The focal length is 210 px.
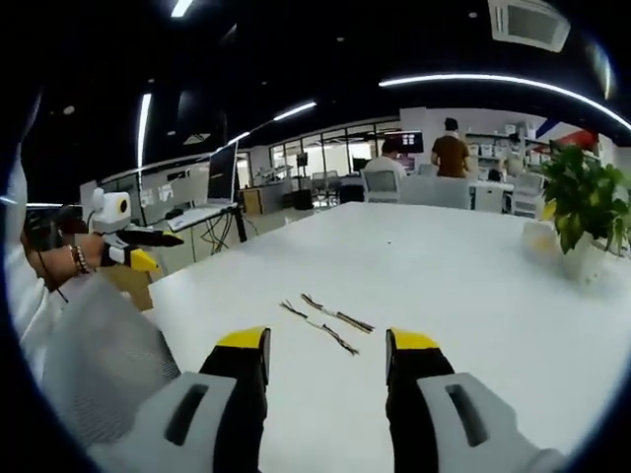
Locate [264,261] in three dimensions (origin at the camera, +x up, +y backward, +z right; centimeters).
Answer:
(-5.9, -57.3, -16.6)

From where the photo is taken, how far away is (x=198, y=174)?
17.167 ft

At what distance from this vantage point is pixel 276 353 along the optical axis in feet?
0.855

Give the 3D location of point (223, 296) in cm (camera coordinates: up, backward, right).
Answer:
(-12.3, -41.6, -22.2)

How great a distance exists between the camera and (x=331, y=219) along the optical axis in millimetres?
950

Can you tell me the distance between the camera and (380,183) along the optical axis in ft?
7.738

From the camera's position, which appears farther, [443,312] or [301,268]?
[301,268]

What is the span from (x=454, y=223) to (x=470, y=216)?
6.57 inches

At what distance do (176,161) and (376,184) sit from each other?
18.960ft

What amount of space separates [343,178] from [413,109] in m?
2.893

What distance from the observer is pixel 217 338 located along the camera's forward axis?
289 millimetres

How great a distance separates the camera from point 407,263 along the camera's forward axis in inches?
18.38

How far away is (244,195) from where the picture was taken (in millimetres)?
5179

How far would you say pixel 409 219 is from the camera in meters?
0.820

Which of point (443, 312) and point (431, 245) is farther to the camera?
point (431, 245)

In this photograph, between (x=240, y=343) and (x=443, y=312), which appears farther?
(x=443, y=312)

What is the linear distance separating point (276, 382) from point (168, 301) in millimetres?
375
